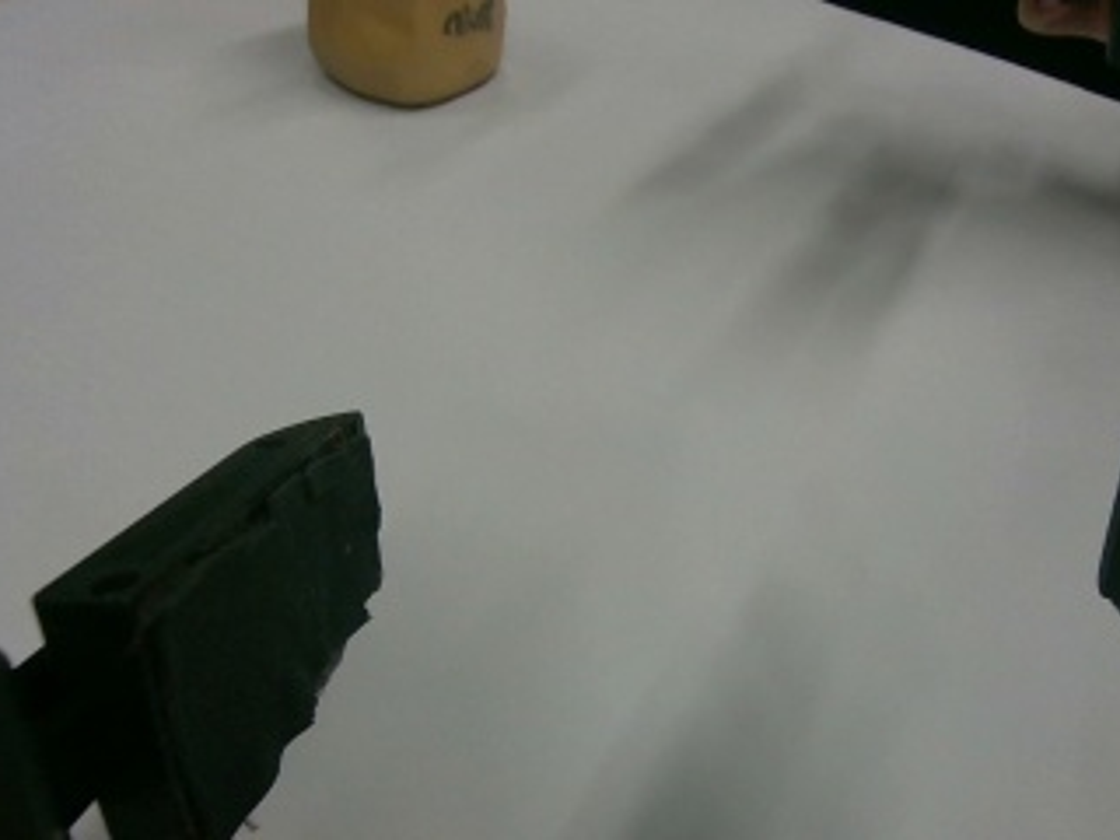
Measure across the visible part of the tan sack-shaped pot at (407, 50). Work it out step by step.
Physical size ≈ 7.8 cm
Edges: (313, 52), (502, 52)
Apparent size = 502 - 313 = 189 px
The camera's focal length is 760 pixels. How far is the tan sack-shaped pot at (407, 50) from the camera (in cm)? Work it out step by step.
Distance = focal length × physical size / apparent size = 760 × 7.8 / 189 = 31.4 cm
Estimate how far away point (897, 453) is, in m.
0.226
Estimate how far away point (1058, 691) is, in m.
0.180
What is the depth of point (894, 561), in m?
0.198
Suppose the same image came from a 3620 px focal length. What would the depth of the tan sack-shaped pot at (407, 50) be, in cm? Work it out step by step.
Distance = focal length × physical size / apparent size = 3620 × 7.8 / 189 = 149.4 cm
